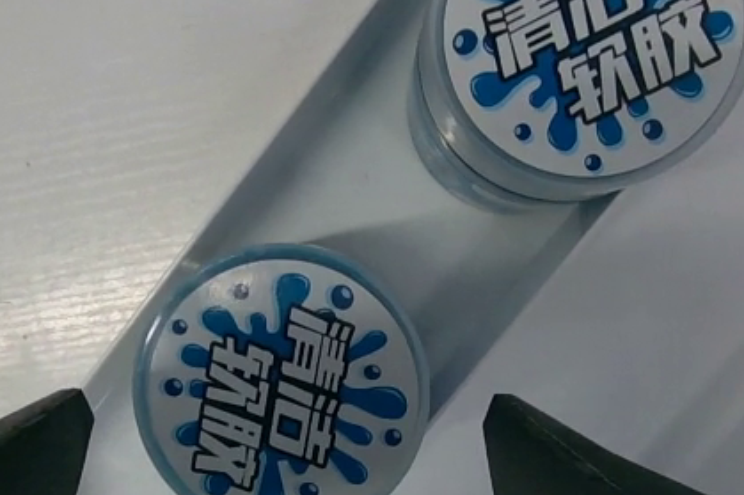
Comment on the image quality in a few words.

Slightly soft and grainy, with muted lighting.

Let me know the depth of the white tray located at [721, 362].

20.7 cm.

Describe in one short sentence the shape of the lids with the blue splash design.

The lids are round and flat, like discs.

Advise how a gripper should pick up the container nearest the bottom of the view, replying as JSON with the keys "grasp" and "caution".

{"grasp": "Open the jaws around opposite sides of the container and close them on its rim or side wall", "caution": "Use gentle force and avoid bumping the side of the tray"}

